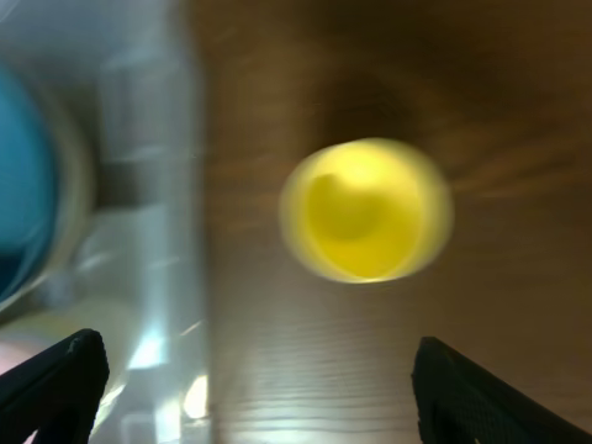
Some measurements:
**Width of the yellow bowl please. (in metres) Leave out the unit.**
0.076

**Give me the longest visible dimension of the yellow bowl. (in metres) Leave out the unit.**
0.122

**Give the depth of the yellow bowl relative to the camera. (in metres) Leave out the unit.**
0.225

